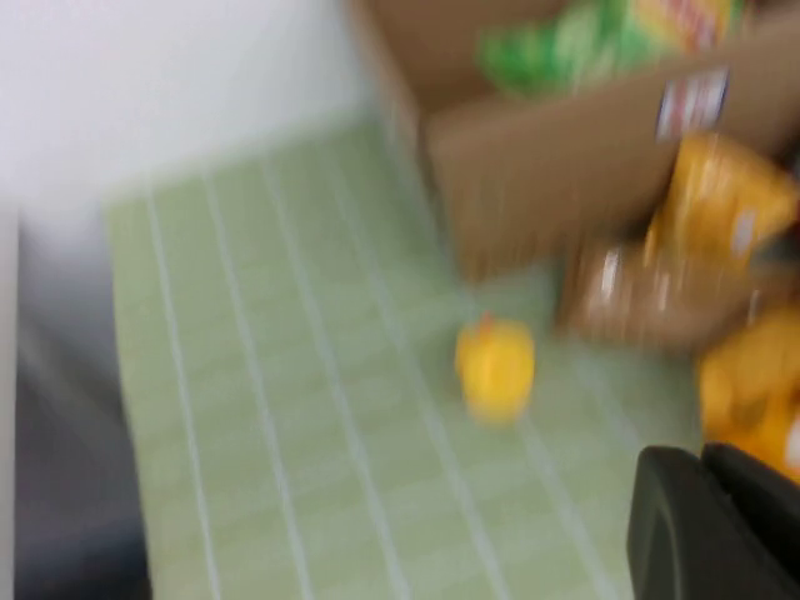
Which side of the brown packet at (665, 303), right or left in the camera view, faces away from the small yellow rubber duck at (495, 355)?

Right.

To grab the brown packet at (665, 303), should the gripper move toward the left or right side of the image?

Right.

